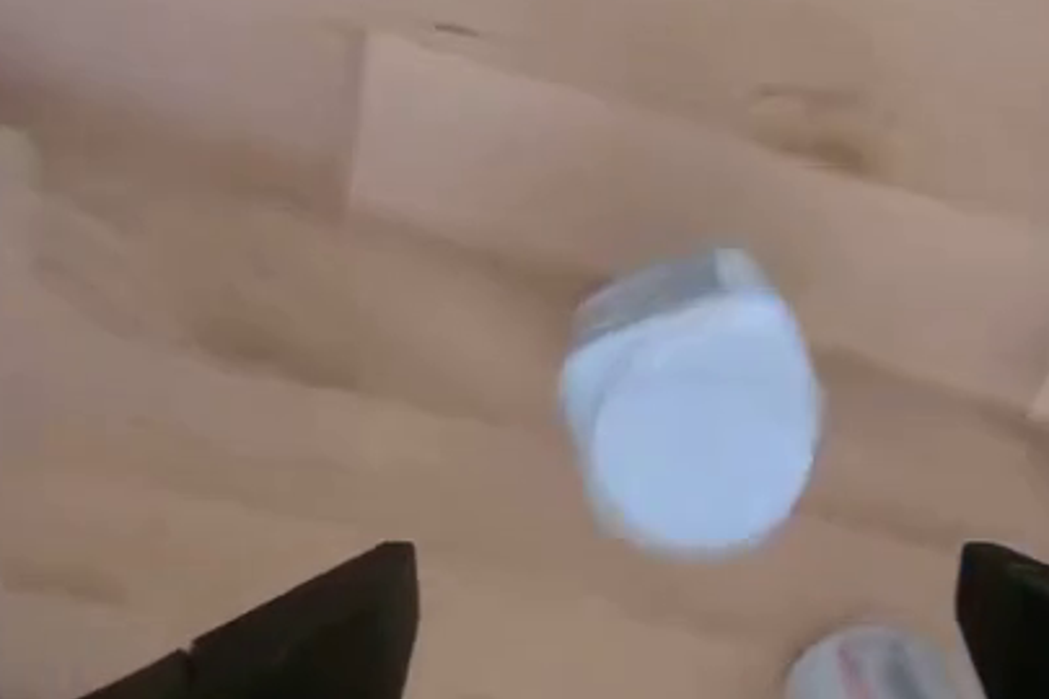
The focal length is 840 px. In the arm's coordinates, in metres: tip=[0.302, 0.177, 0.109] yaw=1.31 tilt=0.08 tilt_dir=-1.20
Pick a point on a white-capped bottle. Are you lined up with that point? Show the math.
White-capped bottle: at (690, 425)
Going straight down, the gripper lands at: (695, 446)
Gap right in the picture: about -0.001 m
Gap up in the picture: about 0.004 m
Picture right, in the arm's axes = (cos(yaw), sin(yaw)) = (cos(1.31), sin(1.31)) = (0.258, 0.966)
Picture up, in the arm's axes = (-sin(yaw), cos(yaw)) = (-0.966, 0.258)
Move = gap right * picture right + gap up * picture up = -0.001 * (0.258, 0.966) + 0.004 * (-0.966, 0.258) = (-0.004, 0.000) m
New position = tip + move = (0.302, 0.177) + (-0.004, 0.000) = (0.298, 0.177) m
Distance to move = sqrt((-0.004)^2 + 0.000^2) = 0.004 m
Lined up (within 0.02 m)? 0.004 < 0.02, so yes
